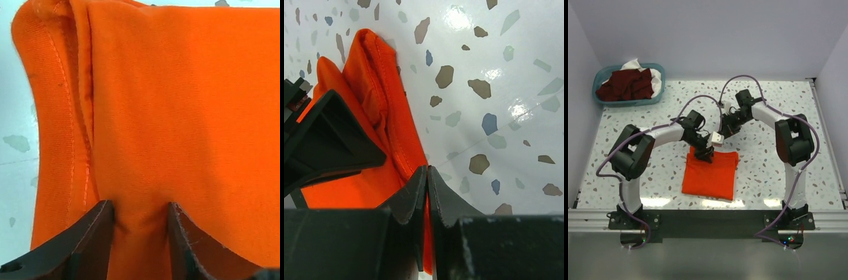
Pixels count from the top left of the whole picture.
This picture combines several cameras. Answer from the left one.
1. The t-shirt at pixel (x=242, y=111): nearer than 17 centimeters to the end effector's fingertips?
Yep.
